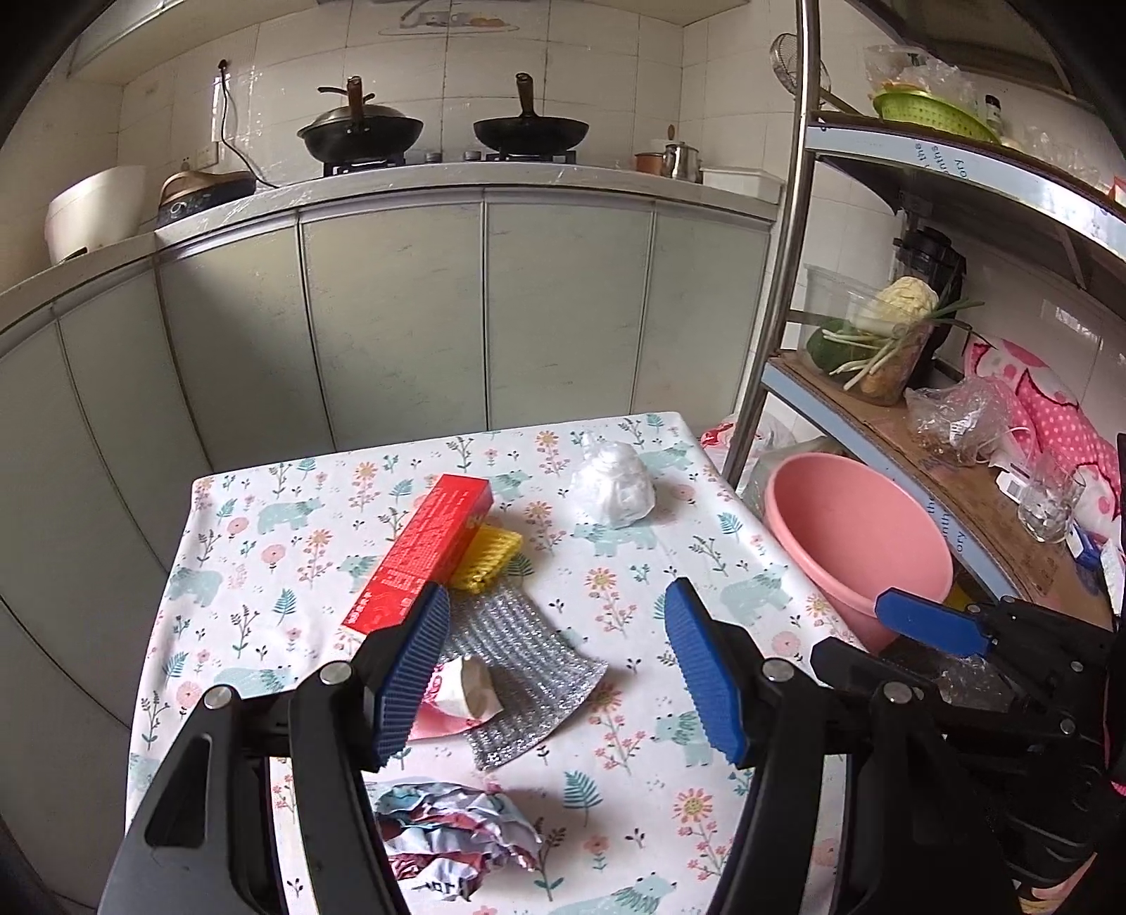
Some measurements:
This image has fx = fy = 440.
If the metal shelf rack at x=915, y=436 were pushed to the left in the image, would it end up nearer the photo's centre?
yes
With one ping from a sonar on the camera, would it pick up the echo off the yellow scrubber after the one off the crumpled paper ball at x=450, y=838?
yes
